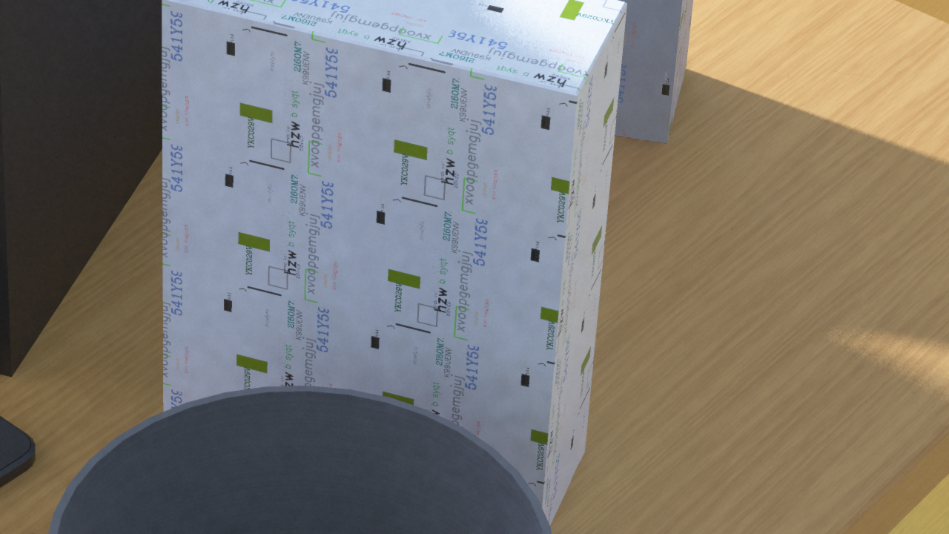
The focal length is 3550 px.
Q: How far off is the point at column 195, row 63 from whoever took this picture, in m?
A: 1.24 m
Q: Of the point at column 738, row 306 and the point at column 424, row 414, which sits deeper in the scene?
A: The point at column 738, row 306
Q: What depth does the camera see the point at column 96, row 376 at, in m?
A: 1.39 m
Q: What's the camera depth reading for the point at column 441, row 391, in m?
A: 1.30 m
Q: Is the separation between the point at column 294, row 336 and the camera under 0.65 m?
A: No
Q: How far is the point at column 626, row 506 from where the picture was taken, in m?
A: 1.35 m
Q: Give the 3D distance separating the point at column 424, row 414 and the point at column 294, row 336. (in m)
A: 0.08 m
